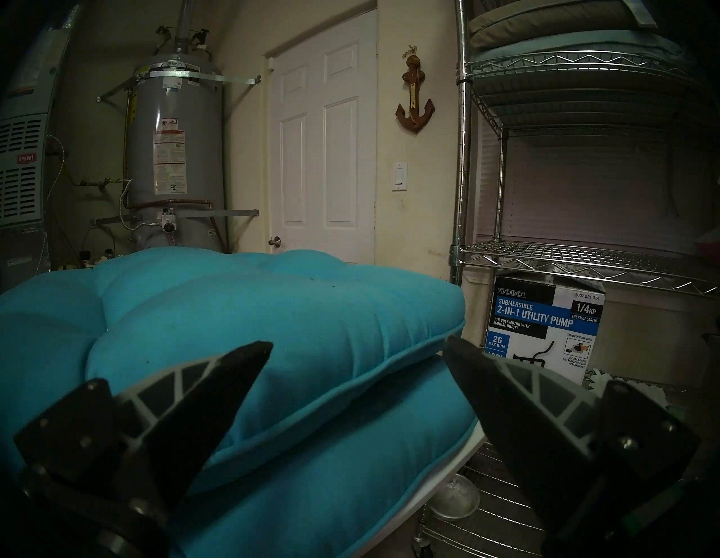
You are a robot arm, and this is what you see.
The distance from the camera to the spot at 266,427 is 127 millimetres.
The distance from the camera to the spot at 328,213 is 1406 millimetres.
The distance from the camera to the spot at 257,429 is 123 millimetres.
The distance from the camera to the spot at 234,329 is 138 millimetres.
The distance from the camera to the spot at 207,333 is 130 millimetres.
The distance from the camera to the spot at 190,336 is 125 millimetres.
